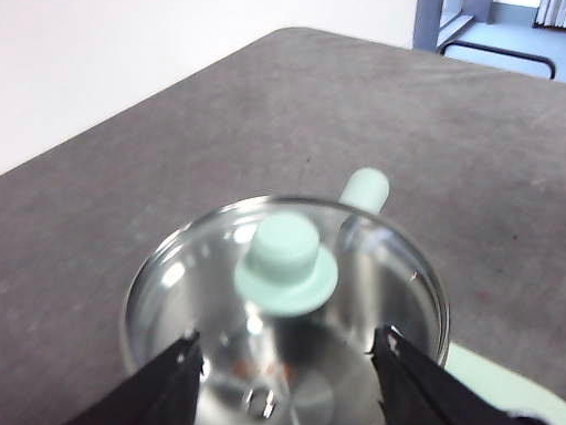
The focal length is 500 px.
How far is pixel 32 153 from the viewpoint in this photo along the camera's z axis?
0.632 m

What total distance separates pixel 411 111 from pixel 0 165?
0.524 m

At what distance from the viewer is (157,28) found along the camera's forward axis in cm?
72.9

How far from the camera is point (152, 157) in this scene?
61.8cm

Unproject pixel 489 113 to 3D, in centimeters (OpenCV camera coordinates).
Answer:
(27.5, -13.2, 67.4)

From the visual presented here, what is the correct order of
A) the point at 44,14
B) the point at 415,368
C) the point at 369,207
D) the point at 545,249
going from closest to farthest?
the point at 415,368, the point at 369,207, the point at 545,249, the point at 44,14

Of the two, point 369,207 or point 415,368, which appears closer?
point 415,368

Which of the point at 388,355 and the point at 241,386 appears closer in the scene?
the point at 388,355

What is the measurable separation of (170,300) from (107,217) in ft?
0.977

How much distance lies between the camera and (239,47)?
88.6cm

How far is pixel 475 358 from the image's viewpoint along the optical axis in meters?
0.322

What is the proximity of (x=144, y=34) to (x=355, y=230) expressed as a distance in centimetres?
55.7

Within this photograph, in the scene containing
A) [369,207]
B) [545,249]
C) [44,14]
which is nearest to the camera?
[369,207]

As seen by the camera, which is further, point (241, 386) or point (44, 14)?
point (44, 14)

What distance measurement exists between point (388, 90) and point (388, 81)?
30 mm

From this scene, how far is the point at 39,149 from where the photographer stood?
2.098 ft

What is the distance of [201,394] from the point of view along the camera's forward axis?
0.238m

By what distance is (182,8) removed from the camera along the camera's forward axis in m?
0.754

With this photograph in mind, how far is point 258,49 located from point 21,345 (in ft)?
2.073

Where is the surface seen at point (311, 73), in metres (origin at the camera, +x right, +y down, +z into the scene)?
(0.044, -0.217, 0.790)

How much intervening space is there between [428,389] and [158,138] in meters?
0.609

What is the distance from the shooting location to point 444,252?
475 mm

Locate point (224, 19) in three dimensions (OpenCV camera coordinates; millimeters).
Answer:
(-95, -316, 835)
